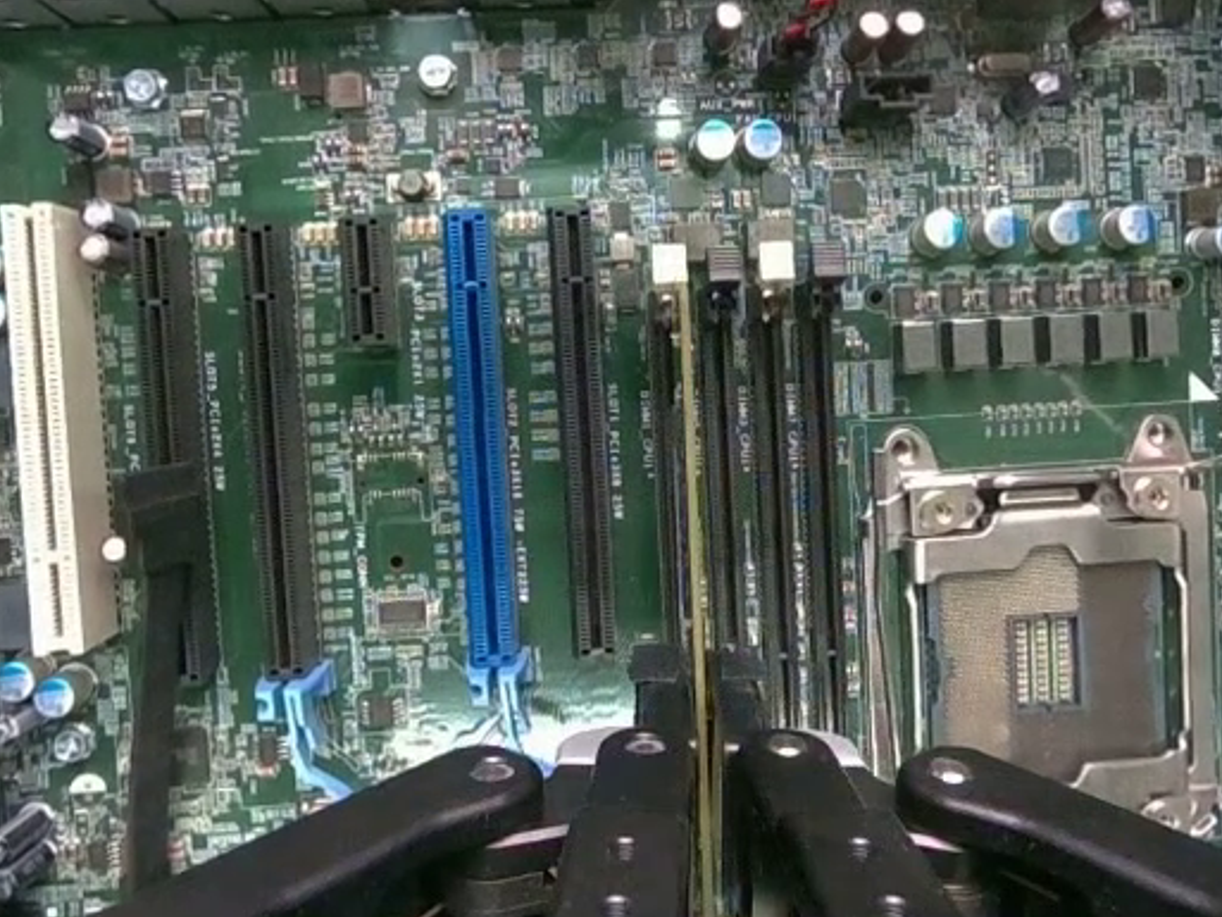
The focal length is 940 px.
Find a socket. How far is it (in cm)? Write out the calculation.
Pixel: (1044, 625)
Endpoints: (920, 634), (1215, 620)
Apparent size = √((1215 - 920)² + (634 - 620)²) = 295 px
True size ≈ 6.6 cm
Distance from the camera = focal length × true size / apparent size = 940 × 6.6 / 295 = 21.0 cm
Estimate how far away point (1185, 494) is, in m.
0.201
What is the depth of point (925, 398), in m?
0.199
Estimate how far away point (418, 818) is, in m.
0.090
